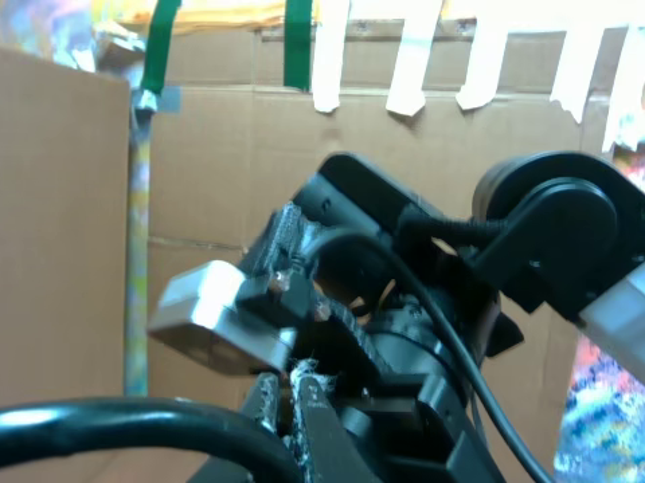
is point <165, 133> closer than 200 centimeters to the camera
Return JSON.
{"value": true}

